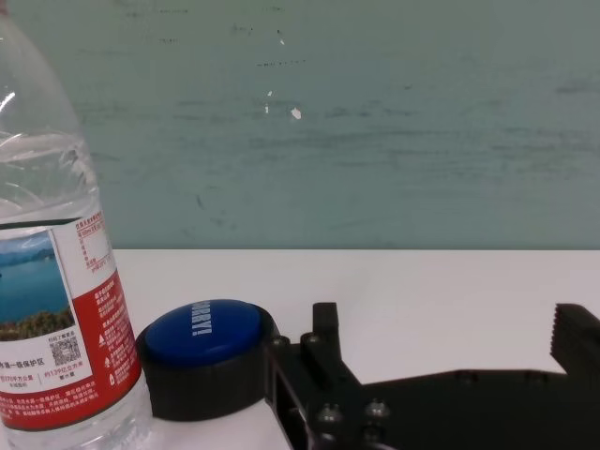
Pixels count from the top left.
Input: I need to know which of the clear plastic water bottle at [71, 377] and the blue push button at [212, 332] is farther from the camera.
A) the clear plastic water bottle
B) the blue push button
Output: B
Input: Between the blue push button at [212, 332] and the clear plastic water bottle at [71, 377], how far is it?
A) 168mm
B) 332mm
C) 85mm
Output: C
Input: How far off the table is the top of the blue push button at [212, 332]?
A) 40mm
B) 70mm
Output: A
